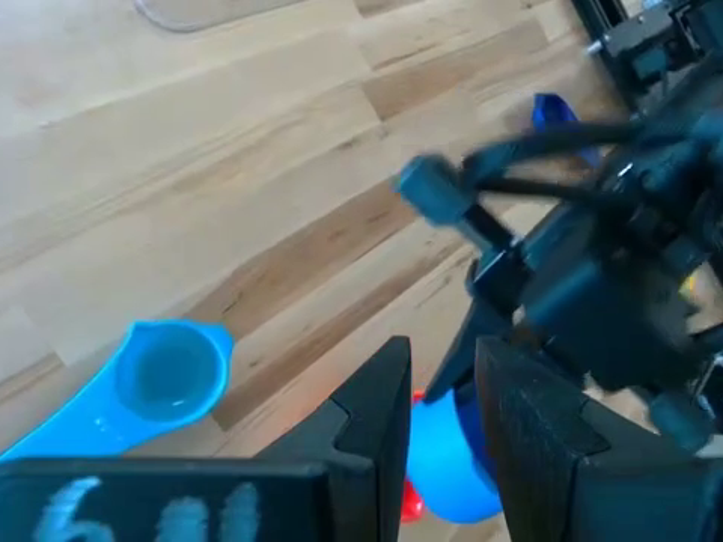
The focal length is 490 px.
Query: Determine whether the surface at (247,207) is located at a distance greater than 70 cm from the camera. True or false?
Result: False.
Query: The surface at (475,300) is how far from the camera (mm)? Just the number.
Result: 221
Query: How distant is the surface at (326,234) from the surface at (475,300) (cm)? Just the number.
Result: 19.0
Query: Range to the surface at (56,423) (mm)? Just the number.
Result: 273
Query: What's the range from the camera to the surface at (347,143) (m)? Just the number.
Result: 0.413
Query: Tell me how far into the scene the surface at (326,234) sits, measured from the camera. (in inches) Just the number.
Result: 15.3
